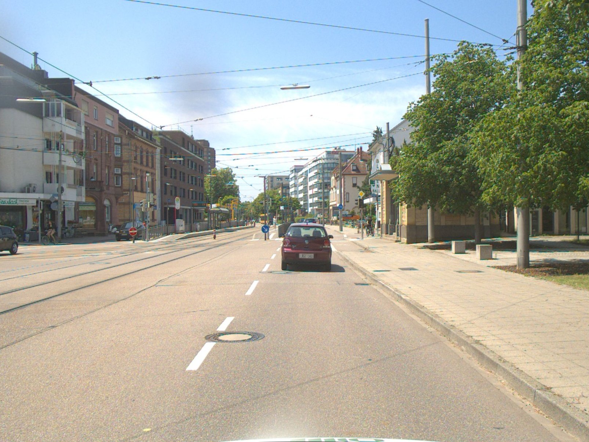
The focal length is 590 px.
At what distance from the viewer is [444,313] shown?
9.33 metres

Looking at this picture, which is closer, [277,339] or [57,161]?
[277,339]

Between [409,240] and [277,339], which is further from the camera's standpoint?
[409,240]

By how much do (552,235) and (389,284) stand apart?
24.1 m

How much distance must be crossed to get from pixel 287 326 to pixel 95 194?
57.5m

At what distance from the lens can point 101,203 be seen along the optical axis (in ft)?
206

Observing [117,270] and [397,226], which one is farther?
[397,226]

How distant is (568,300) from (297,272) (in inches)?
361

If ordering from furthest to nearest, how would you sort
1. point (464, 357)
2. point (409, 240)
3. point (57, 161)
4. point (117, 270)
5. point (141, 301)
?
1. point (57, 161)
2. point (409, 240)
3. point (117, 270)
4. point (141, 301)
5. point (464, 357)

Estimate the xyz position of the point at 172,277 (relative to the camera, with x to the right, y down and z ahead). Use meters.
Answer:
(-3.47, 1.52, 16.98)

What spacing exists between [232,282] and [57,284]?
15.0ft

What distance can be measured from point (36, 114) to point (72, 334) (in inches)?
1893

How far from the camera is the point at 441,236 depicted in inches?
1384

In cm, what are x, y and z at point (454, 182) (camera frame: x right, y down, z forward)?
(718, -166, 2663)

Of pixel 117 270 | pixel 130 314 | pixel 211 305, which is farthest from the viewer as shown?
pixel 117 270

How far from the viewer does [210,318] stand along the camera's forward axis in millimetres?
9510

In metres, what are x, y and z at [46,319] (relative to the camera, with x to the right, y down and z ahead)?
(-4.10, 1.56, 9.94)

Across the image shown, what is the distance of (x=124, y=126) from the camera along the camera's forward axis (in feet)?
259

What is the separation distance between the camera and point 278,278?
16318 millimetres

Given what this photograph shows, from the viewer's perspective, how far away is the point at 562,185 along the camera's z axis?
15.8 m

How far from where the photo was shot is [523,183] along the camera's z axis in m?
15.8

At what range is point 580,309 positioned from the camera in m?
9.05

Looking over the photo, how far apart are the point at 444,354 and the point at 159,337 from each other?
12.2 ft
